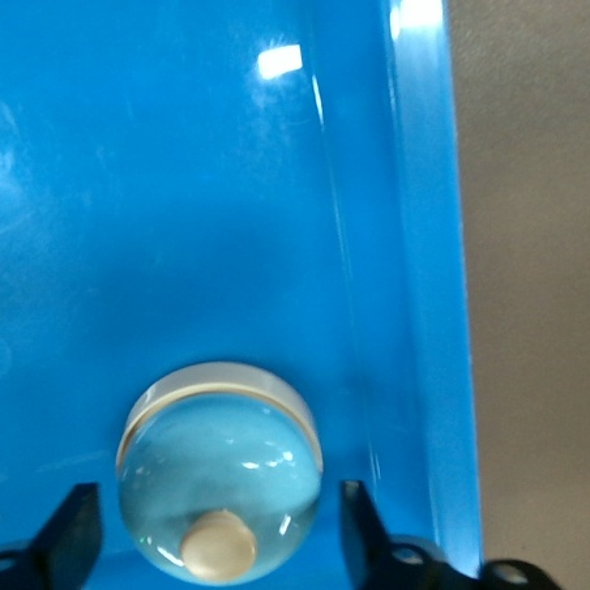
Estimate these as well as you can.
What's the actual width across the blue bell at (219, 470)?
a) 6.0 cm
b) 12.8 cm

a) 6.0 cm

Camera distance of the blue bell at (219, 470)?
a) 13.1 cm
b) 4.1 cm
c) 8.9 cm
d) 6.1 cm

a) 13.1 cm

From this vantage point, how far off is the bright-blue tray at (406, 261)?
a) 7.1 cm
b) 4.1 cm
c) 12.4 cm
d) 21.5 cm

c) 12.4 cm

